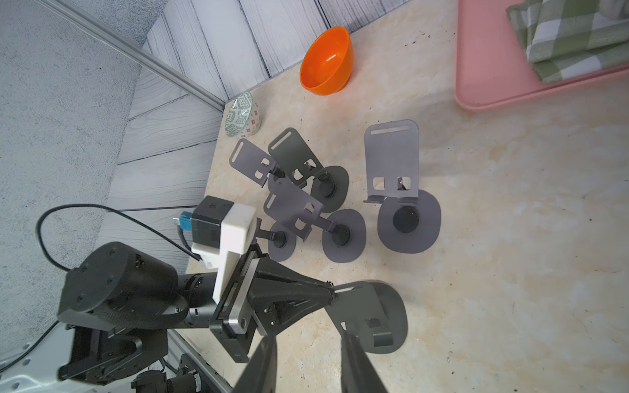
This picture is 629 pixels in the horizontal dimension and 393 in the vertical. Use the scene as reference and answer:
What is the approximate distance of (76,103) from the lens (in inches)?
22.42

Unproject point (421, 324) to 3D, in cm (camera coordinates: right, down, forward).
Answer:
(13.0, 14.6, 27.3)

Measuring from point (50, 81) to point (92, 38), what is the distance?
147mm

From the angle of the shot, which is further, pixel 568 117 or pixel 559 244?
pixel 568 117

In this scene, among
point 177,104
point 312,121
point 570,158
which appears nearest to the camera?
point 570,158

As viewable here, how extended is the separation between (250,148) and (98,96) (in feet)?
1.639

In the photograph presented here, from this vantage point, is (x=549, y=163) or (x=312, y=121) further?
(x=312, y=121)

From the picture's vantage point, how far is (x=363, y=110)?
1.354 feet

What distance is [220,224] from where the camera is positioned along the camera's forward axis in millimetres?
173

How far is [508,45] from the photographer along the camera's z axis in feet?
0.964

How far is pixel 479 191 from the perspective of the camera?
0.274 m

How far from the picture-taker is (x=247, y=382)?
2.55 inches

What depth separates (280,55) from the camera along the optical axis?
591mm

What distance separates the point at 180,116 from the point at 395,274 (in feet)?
2.570

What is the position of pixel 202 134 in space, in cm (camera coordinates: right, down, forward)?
(-39.2, -19.7, 79.5)

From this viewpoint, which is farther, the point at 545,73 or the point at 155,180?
the point at 155,180

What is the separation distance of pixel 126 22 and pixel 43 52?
0.191 meters

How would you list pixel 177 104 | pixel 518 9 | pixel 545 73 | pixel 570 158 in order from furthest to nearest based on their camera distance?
pixel 177 104 > pixel 518 9 > pixel 545 73 > pixel 570 158

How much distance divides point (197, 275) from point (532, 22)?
1.511ft

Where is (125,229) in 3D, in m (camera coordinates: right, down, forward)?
(-0.539, 0.090, 0.632)

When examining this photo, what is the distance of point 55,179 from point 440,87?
0.834 m

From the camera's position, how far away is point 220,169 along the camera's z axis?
2.283ft

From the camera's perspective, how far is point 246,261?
0.744 ft
